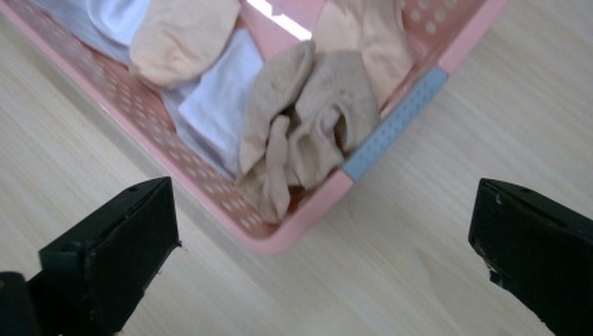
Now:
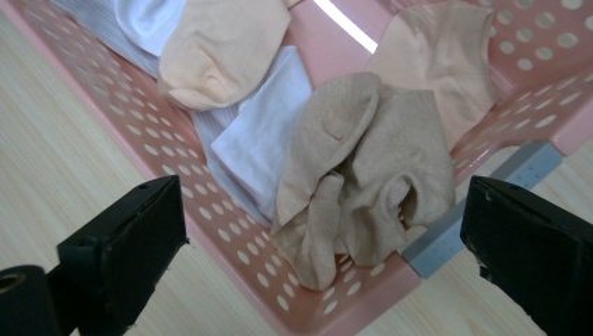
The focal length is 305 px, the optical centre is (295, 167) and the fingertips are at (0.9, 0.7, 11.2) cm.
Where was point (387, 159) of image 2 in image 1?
[321, 97]
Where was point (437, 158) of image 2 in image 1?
[363, 96]
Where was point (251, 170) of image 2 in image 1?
[214, 129]
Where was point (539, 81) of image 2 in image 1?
[441, 39]
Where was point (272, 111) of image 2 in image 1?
[229, 81]
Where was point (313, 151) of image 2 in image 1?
[264, 104]
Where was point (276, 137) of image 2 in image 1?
[235, 103]
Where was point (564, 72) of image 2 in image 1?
[455, 26]
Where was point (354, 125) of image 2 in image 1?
[293, 75]
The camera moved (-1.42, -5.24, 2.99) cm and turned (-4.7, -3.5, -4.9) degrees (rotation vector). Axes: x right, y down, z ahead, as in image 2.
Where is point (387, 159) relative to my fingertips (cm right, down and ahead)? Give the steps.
Same point in image 1: (321, 97)
Lens distortion: small
Corrected for the turn = (321, 97) rotated by (4.7, 3.5, 4.9) degrees = (348, 73)
Disparity in y = 73 - 159 = -86 px
Pixels from centre = 73 - 167 = -94 px
Depth = (focal length · move down - pixels from centre · move ahead) / disparity = (305 · (-5.24) - (-94) · 2.99) / (-86) = (-1598.2 - (-281.06)) / (-86) = -1317.14 / (-86) = 15.3 cm
Right of the camera = (x - centre x) · depth / focal length = (387 - 295) · 15.3 / 305 = 4.6 cm
Down from the camera = (y - centre y) · depth / focal length = (159 - 167) · 15.3 / 305 = -0.4 cm
Offset = (right, down, depth) - fingertips = (4.6, -0.4, 15.3) - (0.9, 0.7, 11.2) = (3.7, -1.1, 4.1) cm
Is that point where the fingertips would close? no
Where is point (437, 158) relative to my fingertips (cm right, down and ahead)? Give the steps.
Same point in image 1: (363, 96)
Lens distortion: small
Corrected for the turn = (363, 96) rotated by (4.7, 3.5, 4.9) degrees = (392, 75)
Disparity in y = 75 - 158 = -83 px
Pixels from centre = 75 - 167 = -92 px
Depth = (focal length · move down - pixels from centre · move ahead) / disparity = (305 · (-5.24) - (-92) · 2.99) / (-83) = (-1598.2 - (-275.08)) / (-83) = -1323.12 / (-83) = 15.9 cm
Right of the camera = (x - centre x) · depth / focal length = (437 - 295) · 15.9 / 305 = 7.4 cm
Down from the camera = (y - centre y) · depth / focal length = (158 - 167) · 15.9 / 305 = -0.5 cm
Offset = (right, down, depth) - fingertips = (7.4, -0.5, 15.9) - (0.9, 0.7, 11.2) = (6.5, -1.2, 4.7) cm
Is that point where the fingertips would close? no
